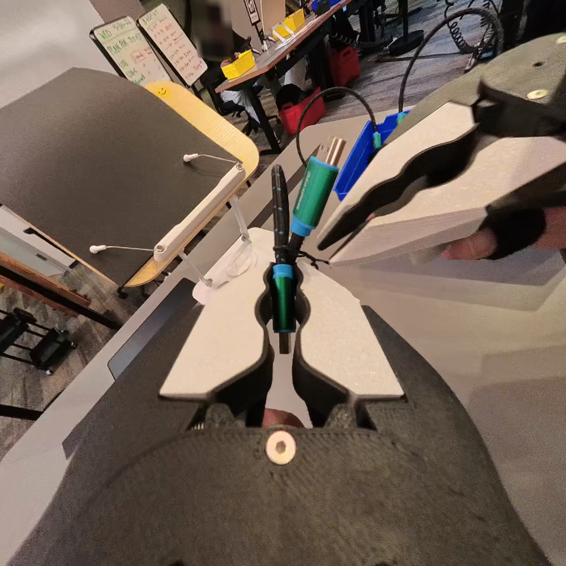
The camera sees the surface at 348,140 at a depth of 67.0 centimetres.
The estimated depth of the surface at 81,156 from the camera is 37.4 centimetres.
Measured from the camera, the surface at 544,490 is 19.2 centimetres away.
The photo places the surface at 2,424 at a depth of 175.8 centimetres.
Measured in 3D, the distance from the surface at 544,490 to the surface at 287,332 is 26.6 centimetres.
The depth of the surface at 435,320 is 30.2 centimetres.
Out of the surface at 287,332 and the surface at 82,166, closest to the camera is the surface at 287,332.
